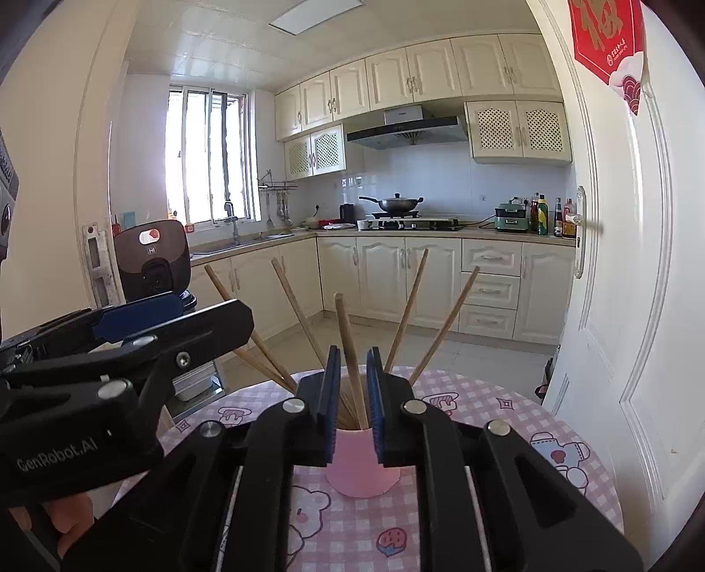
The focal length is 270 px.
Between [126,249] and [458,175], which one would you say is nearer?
[126,249]

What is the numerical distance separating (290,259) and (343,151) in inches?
41.63

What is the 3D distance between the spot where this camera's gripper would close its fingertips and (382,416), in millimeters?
53

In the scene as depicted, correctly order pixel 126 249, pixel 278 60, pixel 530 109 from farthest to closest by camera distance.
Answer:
pixel 278 60, pixel 530 109, pixel 126 249

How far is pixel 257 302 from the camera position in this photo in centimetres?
180.3

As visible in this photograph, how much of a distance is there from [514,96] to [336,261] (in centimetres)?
188.8

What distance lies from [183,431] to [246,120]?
8.944ft

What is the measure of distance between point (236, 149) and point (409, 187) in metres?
1.656

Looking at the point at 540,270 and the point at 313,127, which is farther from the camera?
the point at 313,127

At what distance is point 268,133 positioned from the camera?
2.317 metres

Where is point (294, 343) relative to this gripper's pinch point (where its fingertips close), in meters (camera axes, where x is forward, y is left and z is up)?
(1.860, 0.429, -0.393)

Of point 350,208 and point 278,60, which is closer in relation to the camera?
point 278,60

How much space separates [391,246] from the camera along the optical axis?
1906mm

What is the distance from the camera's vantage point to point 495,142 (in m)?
1.501

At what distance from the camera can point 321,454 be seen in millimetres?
65

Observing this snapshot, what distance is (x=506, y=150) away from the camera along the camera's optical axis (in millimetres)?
1476

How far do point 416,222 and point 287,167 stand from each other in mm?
1511

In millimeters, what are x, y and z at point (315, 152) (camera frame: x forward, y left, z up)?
(2330, 337, 1265)

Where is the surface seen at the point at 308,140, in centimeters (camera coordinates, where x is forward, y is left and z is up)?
(232.6, 41.6, 140.0)

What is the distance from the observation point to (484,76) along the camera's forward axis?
4.181 ft

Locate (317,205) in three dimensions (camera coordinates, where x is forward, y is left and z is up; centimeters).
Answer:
(281.6, 36.9, 86.4)

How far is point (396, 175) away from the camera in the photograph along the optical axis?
225.0 cm

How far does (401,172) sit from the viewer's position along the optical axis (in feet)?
7.267

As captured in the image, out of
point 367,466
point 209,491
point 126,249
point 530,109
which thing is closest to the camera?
point 209,491

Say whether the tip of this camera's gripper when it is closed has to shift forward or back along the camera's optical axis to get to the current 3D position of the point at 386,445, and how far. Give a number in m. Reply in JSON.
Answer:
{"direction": "back", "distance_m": 0.063}

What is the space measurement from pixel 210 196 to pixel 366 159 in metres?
1.458

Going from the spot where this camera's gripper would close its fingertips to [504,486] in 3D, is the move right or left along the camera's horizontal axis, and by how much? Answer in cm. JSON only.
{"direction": "right", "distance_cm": 3.5}
